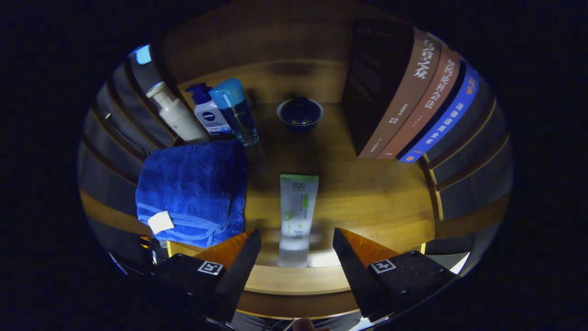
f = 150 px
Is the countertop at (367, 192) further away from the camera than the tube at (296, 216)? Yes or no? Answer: yes
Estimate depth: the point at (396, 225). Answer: ~7.2 inches
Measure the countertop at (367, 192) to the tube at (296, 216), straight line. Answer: ~4.5 inches
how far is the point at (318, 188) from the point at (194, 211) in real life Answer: ~6.8 inches
